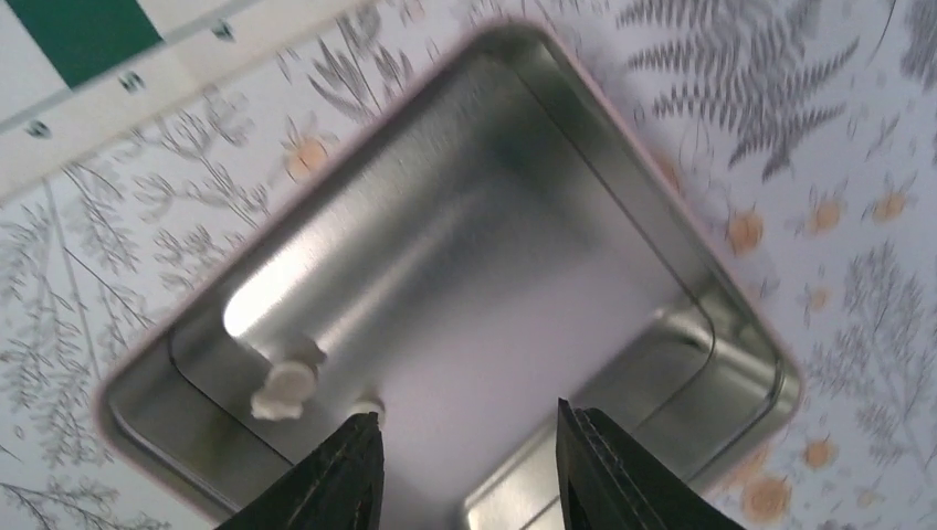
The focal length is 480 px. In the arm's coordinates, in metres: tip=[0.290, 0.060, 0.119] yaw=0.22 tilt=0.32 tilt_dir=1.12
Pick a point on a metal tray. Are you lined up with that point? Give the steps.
Metal tray: pixel (493, 278)
Where the gripper would land: (430, 299)
Offset right in the image ≈ 0.027 m
Offset up in the image ≈ 0.008 m
Image right, in the arm's axes = (cos(yaw), sin(yaw)) = (cos(0.22), sin(0.22)) = (0.976, 0.218)
Image up, in the arm's axes = (-sin(yaw), cos(yaw)) = (-0.218, 0.976)
Move = offset right * image right + offset up * image up = 0.027 * (0.976, 0.218) + 0.008 * (-0.218, 0.976) = (0.025, 0.014) m
Target = tip + move = (0.290, 0.060) + (0.025, 0.014) = (0.315, 0.074) m
Length of the move = sqrt(0.025^2 + 0.014^2) = 0.029 m
Lined up (within 0.02 m)? 0.029 >= 0.02, so no
